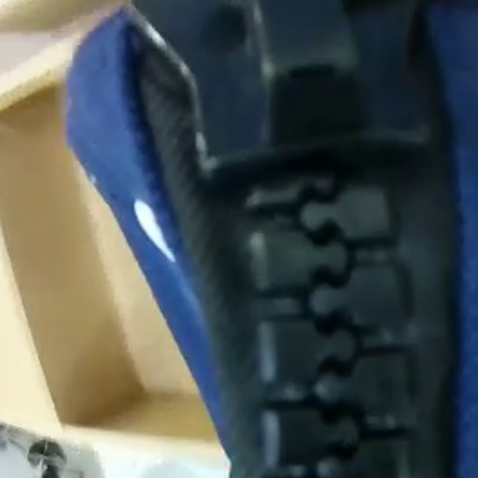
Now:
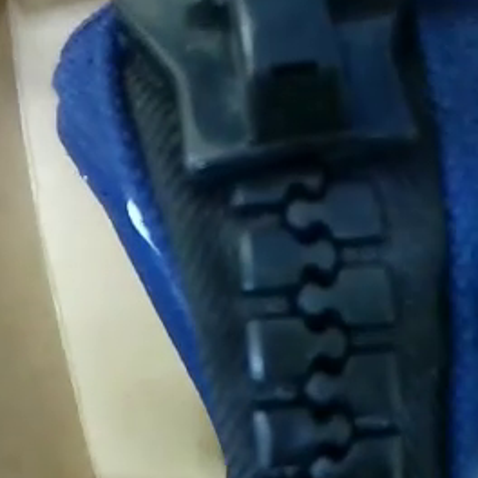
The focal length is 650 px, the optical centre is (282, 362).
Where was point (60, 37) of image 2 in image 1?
hidden
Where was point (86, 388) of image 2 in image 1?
[114, 261]
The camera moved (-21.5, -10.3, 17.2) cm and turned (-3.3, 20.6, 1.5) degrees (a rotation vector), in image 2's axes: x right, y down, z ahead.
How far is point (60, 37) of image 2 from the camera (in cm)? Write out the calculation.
Match in image 1: hidden, so can't triangulate
Depth ≈ 16.6 cm
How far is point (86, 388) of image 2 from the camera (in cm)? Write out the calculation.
Match in image 1: (114, 261)
Lens distortion: too large to triangulate
Depth ≈ 21.6 cm
